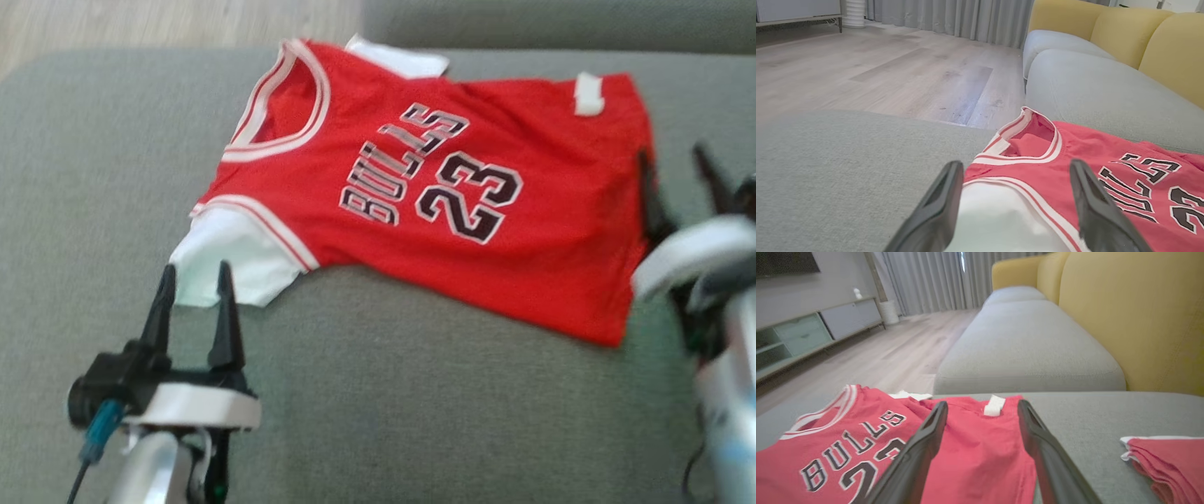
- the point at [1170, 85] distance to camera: 113 centimeters
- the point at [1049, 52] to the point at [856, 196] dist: 132 centimeters
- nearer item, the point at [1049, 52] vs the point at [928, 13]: the point at [1049, 52]
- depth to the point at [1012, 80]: 212 centimeters
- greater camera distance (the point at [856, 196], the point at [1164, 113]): the point at [1164, 113]
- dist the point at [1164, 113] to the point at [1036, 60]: 80 centimeters
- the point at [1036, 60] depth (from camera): 137 centimeters
